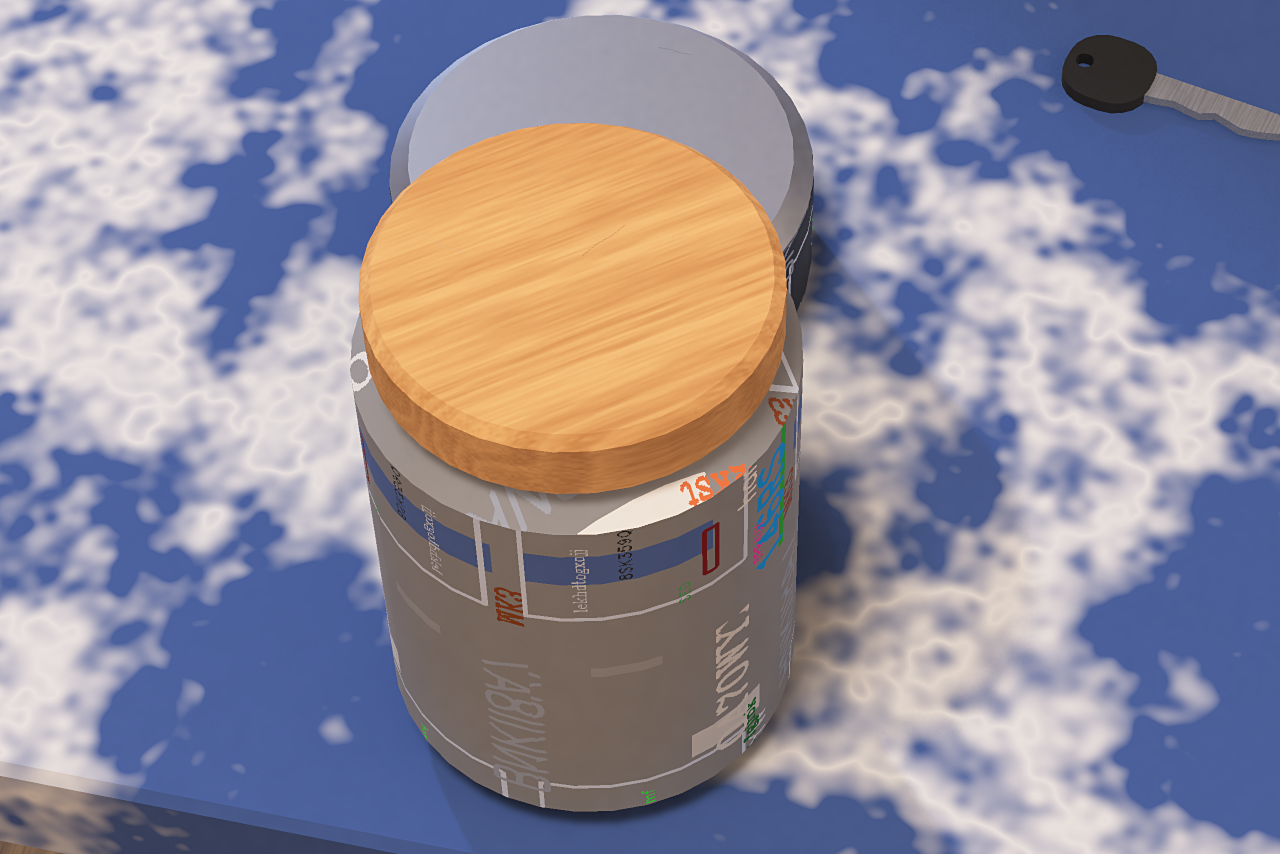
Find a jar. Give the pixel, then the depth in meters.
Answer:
[582,461], 0.493 meters

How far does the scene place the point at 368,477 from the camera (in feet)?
1.754

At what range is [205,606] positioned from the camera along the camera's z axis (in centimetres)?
60.8

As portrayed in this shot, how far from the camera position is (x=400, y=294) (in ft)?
1.666

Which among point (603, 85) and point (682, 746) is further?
point (603, 85)

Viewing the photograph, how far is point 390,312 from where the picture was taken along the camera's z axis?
506 mm

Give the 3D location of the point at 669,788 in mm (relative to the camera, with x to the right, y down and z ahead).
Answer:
(5, 65, 571)

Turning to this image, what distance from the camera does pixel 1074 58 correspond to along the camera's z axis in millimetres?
687

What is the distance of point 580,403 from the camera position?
1.620 feet

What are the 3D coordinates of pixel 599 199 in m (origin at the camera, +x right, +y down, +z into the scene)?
(-0.007, -0.037, 0.519)

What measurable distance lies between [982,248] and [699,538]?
0.547ft

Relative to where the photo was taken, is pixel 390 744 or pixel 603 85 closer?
pixel 390 744

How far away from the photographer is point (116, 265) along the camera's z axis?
66.1cm

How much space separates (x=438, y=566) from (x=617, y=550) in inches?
1.35

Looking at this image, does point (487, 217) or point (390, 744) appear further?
point (390, 744)

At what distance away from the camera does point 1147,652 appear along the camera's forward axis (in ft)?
1.960

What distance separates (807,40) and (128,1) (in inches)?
5.99

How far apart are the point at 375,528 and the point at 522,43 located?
0.141 metres
